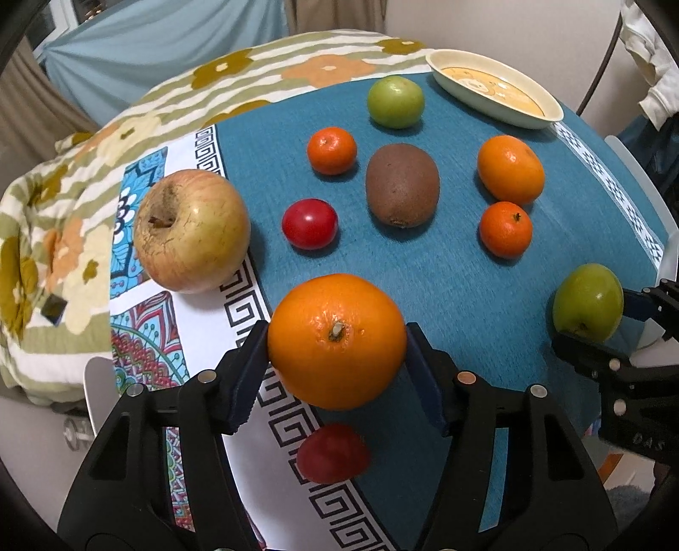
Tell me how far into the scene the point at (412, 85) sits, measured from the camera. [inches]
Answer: Close to 7.3 inches.
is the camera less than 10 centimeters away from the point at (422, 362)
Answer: Yes.
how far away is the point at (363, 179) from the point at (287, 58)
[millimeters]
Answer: Roughly 876 millimeters in a straight line.
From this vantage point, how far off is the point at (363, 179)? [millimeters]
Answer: Somewhere near 189 millimeters.
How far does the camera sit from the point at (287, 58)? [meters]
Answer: It's about 0.724 meters away.
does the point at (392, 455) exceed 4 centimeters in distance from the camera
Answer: Yes.
